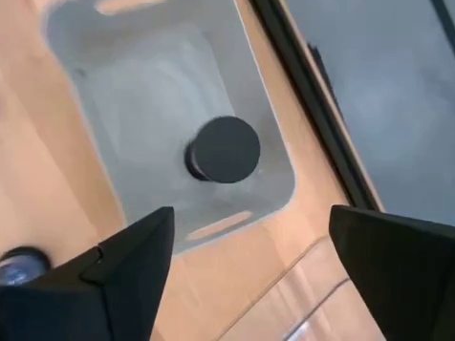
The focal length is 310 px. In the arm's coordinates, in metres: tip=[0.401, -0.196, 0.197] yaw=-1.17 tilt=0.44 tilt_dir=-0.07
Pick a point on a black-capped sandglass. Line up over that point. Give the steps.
Black-capped sandglass: pixel (222, 149)
Where the gripper would land: (195, 193)
Error right in the image ≈ 0.007 m
Error up in the image ≈ 0.035 m
Image right, in the arm's axes = (cos(yaw), sin(yaw)) = (cos(-1.17), sin(-1.17)) = (0.390, -0.921)
Image up, in the arm's axes = (-sin(yaw), cos(yaw)) = (0.921, 0.390)
Move = error right × image right + error up × image up = 0.007 × (0.390, -0.921) + 0.035 × (0.921, 0.390) = (0.035, 0.007) m
Goal = tip + move = (0.401, -0.196) + (0.035, 0.007) = (0.436, -0.189) m
Distance to move = √(0.035² + 0.007²) = 0.036 m
Lined up before moving (within 0.02 m)? 0.036 ≥ 0.02, so no
